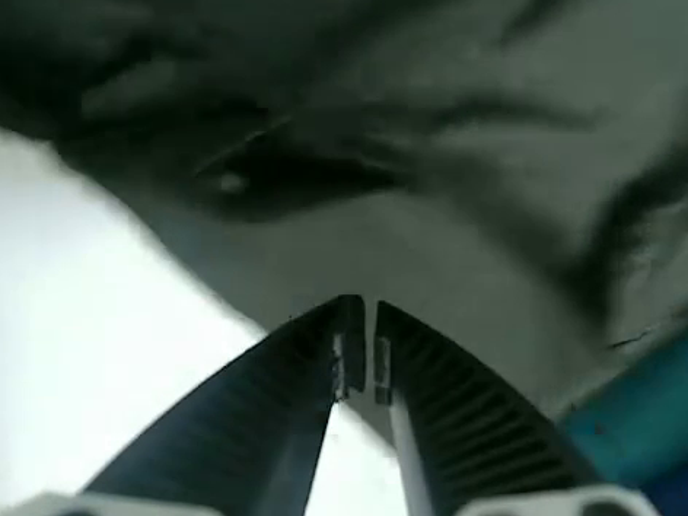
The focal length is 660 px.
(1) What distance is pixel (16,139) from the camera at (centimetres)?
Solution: ~17 cm
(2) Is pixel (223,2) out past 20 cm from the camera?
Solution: no
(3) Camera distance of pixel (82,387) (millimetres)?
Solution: ~213 mm
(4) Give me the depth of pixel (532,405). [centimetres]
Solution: ~10 cm
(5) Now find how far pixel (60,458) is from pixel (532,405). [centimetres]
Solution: ~18 cm
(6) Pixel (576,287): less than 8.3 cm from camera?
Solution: no
